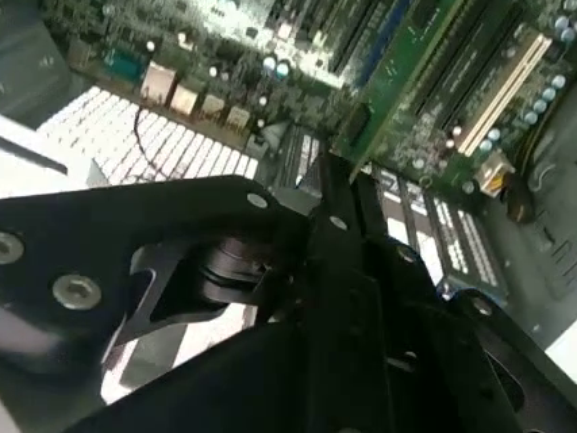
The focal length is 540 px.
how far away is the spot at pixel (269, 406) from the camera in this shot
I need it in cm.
7.2 cm
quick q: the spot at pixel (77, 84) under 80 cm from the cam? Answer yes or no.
Yes
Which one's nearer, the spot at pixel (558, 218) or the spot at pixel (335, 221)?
The spot at pixel (335, 221)
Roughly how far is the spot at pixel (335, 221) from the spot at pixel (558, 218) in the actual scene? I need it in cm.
22.8 cm
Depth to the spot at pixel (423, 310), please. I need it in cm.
9.9 cm
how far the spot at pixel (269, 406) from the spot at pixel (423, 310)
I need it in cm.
4.0 cm
